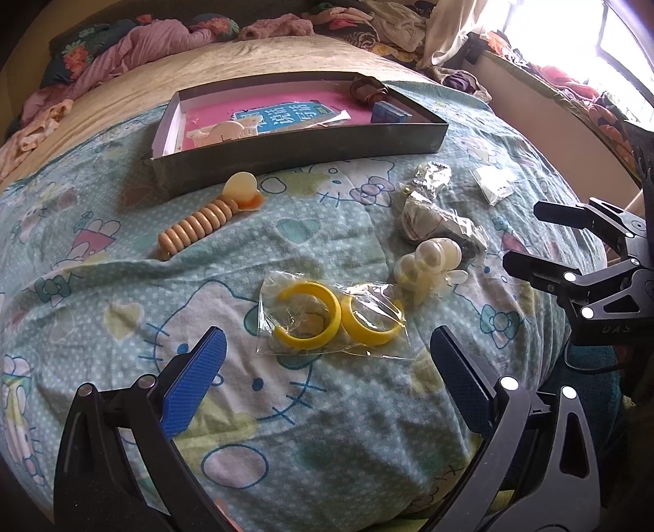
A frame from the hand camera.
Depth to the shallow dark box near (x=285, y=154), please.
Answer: About 7.6 inches.
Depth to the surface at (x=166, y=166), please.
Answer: About 6.0 inches.
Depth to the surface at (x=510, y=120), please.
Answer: About 46.1 inches.
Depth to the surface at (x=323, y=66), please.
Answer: About 19.8 inches.
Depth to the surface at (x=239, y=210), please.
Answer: About 6.6 inches.
